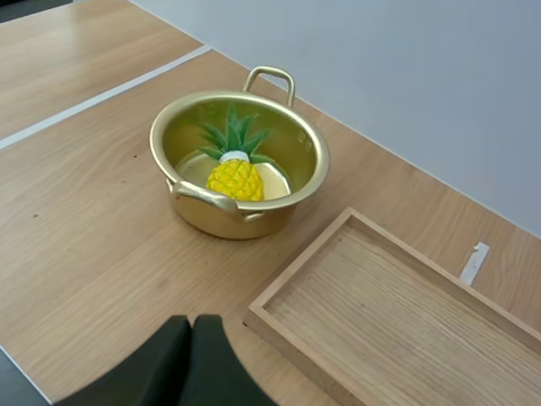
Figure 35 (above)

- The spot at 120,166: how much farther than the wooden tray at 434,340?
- 7.7 centimeters
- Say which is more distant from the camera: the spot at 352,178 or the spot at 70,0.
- The spot at 70,0
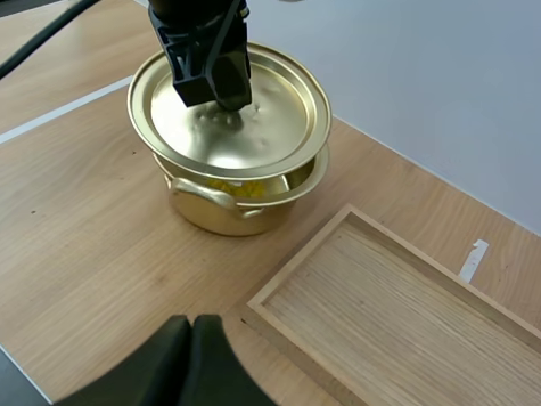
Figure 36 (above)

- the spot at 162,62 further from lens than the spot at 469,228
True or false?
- False
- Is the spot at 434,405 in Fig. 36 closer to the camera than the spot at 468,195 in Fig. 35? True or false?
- True
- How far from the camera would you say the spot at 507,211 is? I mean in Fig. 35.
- 50.6 centimeters
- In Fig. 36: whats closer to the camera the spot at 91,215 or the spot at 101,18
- The spot at 91,215
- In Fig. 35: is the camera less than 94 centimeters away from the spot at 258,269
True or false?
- True
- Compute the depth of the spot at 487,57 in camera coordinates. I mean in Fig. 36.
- 43.8 centimeters
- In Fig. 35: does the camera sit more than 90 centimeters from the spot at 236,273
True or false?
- False
